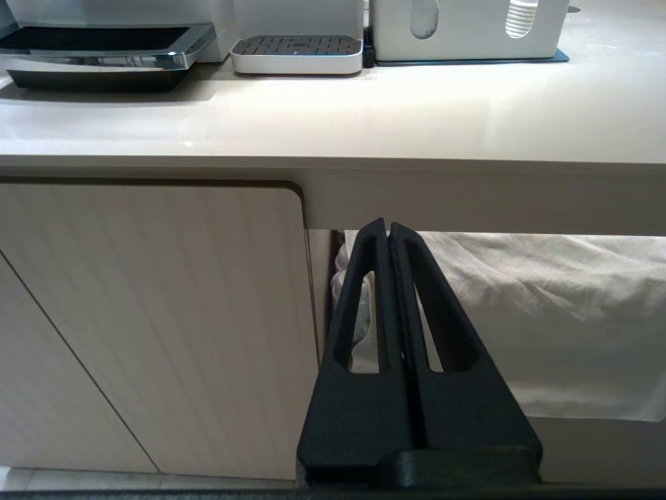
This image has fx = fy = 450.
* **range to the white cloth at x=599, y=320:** 30.0 in
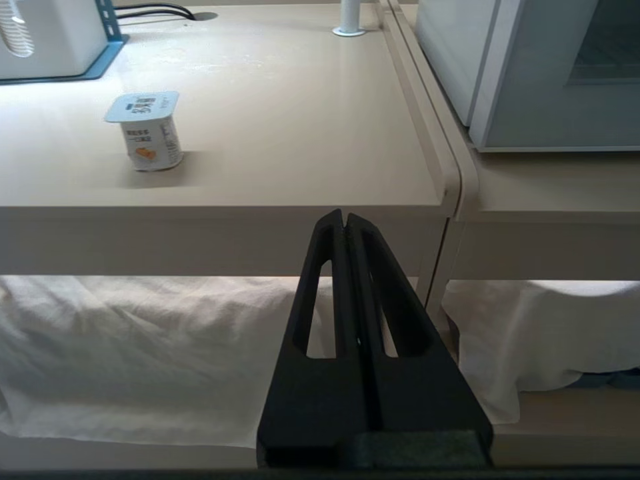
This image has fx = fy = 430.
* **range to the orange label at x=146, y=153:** 16.6 in
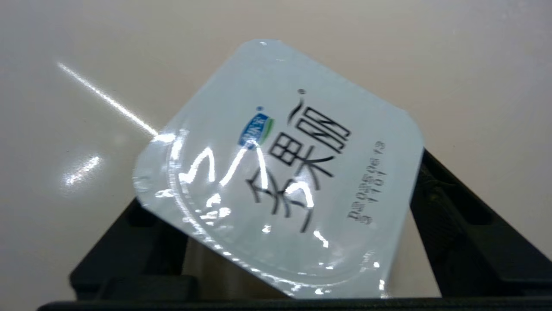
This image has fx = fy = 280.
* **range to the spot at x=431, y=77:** 7.9 in
